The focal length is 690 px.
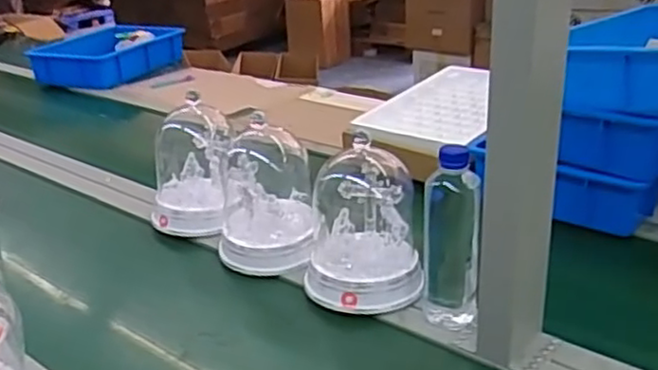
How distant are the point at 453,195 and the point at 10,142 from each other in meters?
0.862

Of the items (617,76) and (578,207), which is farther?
(578,207)

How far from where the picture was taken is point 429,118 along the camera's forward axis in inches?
53.31

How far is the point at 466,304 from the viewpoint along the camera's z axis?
0.795 meters

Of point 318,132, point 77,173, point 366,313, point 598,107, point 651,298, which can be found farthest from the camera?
point 318,132

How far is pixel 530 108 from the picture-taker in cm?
63.6

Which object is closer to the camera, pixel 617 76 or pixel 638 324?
pixel 617 76

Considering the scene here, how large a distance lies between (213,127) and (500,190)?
0.562 meters

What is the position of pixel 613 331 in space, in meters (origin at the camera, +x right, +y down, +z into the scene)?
(0.446, 0.229, 1.087)

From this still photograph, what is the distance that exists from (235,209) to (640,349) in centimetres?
66.8

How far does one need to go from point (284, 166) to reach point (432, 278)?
26.5cm

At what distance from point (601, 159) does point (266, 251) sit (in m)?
0.482

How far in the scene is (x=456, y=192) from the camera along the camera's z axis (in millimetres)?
763

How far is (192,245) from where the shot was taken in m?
1.080

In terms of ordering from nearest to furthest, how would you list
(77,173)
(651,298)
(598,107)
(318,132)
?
(598,107), (651,298), (77,173), (318,132)

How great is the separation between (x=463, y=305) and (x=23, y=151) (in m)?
0.872

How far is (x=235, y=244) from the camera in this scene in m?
0.968

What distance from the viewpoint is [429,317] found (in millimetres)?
831

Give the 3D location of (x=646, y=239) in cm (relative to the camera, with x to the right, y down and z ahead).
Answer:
(46.0, 7.9, 100.7)

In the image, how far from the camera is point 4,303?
2.080ft

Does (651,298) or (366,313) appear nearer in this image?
(366,313)

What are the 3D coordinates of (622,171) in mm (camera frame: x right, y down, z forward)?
(406, -19, 961)

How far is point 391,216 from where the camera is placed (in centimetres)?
88.6
